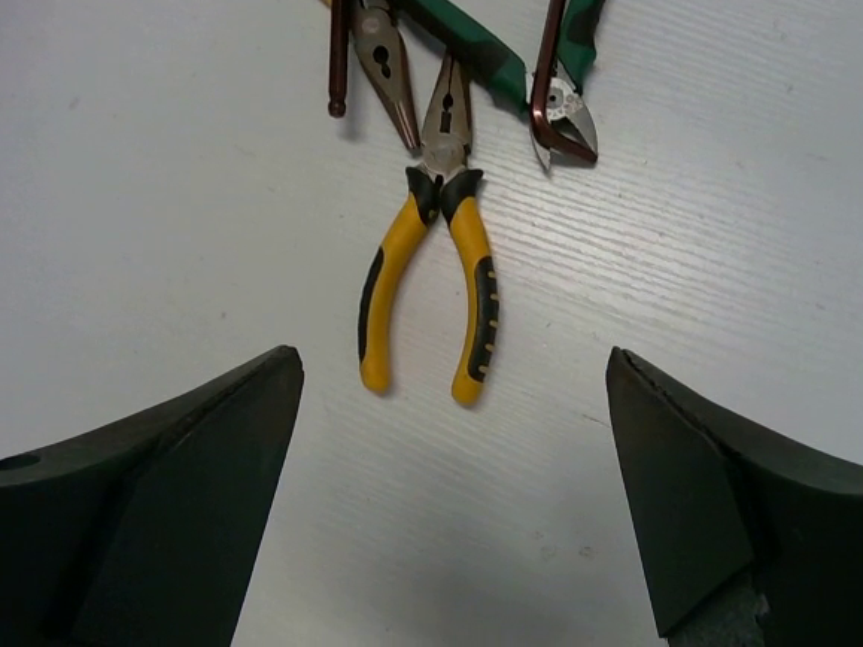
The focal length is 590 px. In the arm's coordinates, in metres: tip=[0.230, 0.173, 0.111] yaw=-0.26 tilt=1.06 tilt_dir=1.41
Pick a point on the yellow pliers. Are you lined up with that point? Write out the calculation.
Yellow pliers: at (379, 43)
Spot straight below the gripper: (505, 375)
Offset right in the image ≈ -0.053 m
Offset up in the image ≈ 0.146 m
Image right, in the arm's axes = (cos(yaw), sin(yaw)) = (cos(-0.26), sin(-0.26)) = (0.966, -0.257)
Image up, in the arm's axes = (-sin(yaw), cos(yaw)) = (0.257, 0.966)
Move = offset right × image right + offset up × image up = -0.053 × (0.966, -0.257) + 0.146 × (0.257, 0.966) = (-0.014, 0.155) m
Goal = tip + move = (0.230, 0.173) + (-0.014, 0.155) = (0.216, 0.328) m
Length of the move = √((-0.014)² + 0.155²) = 0.156 m
Lined up (within 0.02 m)? 0.156 ≥ 0.02, so no
